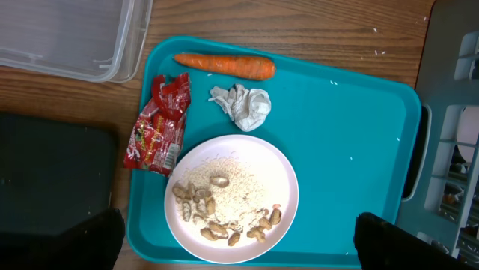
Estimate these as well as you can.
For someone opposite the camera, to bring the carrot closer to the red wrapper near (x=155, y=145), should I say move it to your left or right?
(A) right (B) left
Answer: (A) right
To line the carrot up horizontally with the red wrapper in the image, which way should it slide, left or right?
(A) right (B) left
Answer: (B) left
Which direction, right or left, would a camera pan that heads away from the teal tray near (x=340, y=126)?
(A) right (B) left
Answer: (B) left
